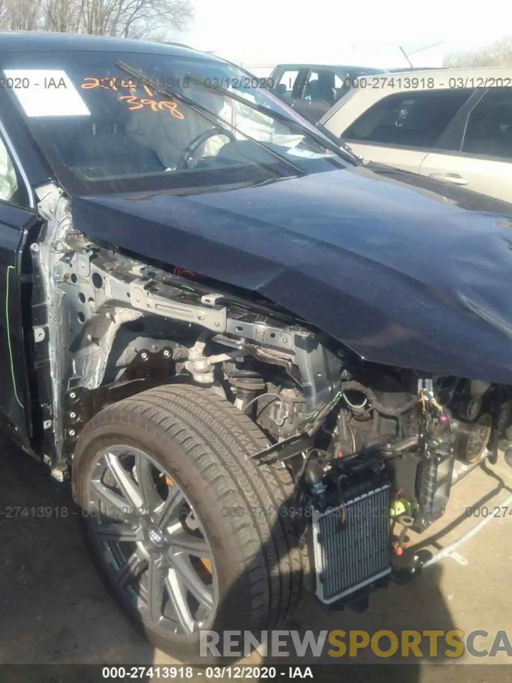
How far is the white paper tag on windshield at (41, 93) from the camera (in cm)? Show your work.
Endpoints: (4, 71), (90, 115)
Real size ≈ 36.7 cm
Size in the image = √((90 - 4)² + (115 - 71)²) = 97 px
Focal length ≈ 720 px
Depth = focal length · real size / size in the image = 720 · 36.7 / 97 = 272.4 cm
